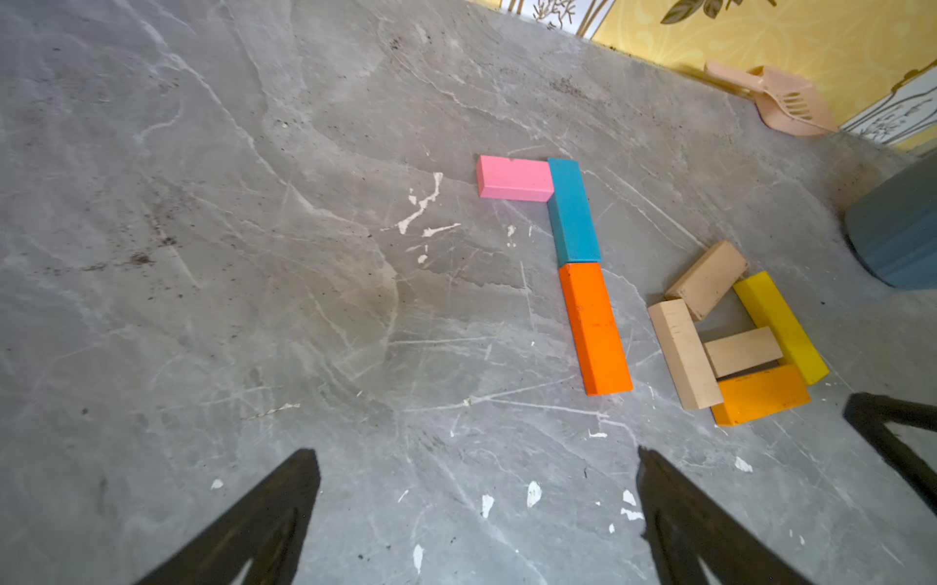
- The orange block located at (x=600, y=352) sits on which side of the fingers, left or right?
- The answer is right.
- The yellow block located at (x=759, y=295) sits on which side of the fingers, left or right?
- The answer is right.
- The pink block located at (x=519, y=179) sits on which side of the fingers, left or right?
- The answer is right.
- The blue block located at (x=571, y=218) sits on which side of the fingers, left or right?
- The answer is right.
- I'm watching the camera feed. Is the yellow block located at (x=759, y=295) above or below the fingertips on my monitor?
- The yellow block located at (x=759, y=295) appears above the fingertips in the photo.
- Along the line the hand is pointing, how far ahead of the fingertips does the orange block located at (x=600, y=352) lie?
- Approximately 12.0 cm.
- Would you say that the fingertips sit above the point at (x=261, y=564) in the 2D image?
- Yes.
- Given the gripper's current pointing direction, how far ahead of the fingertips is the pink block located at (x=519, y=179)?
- About 20.4 cm along the axis.
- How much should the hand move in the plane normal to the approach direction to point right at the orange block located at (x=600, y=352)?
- It's 8.9 cm right and 5.4 cm down.
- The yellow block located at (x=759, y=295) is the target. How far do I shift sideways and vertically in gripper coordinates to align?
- It's 25.1 cm right and 5.0 cm down.
